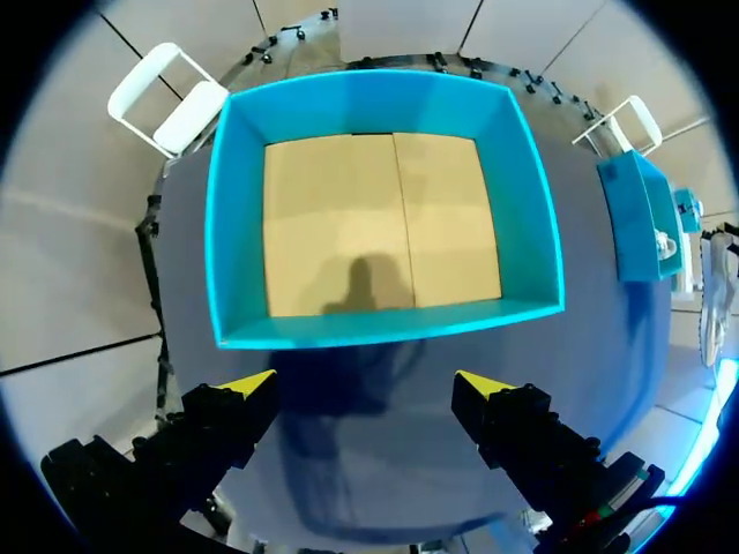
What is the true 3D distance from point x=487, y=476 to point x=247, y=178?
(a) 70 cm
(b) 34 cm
a
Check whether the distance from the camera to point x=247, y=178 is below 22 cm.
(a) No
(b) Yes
a
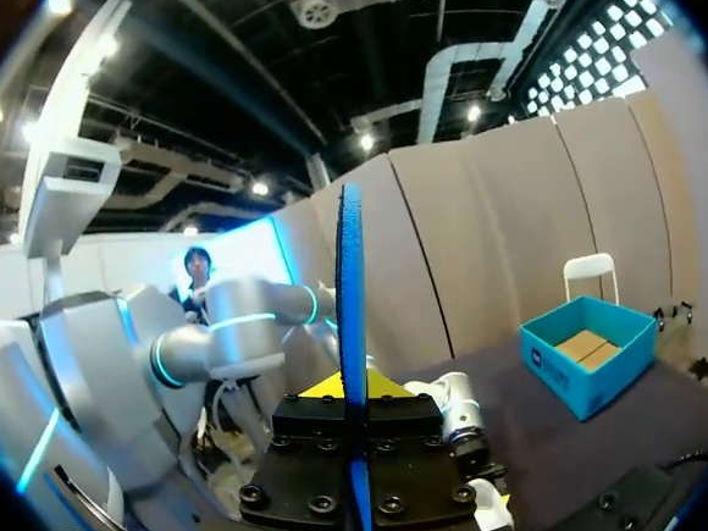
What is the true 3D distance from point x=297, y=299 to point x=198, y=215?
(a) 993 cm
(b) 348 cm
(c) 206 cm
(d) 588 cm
d
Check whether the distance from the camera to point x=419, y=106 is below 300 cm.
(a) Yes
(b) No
b
